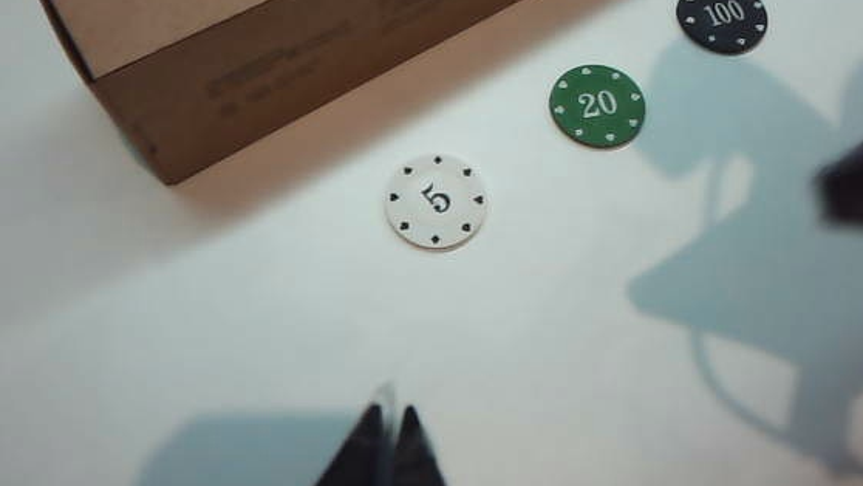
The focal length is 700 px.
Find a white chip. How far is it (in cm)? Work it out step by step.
Position in the image: (435, 197)
Opposite edges: (385, 201), (486, 201)
Apparent size = 486 - 385 = 101 px
Real size ~ 3.8 cm
Depth = focal length * real size / apparent size = 700 * 3.8 / 101 = 26.3 cm
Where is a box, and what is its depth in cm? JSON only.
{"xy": [218, 5], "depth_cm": 22.1}
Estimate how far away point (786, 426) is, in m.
0.231
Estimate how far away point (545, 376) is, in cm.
23.6
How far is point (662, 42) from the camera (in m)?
0.303
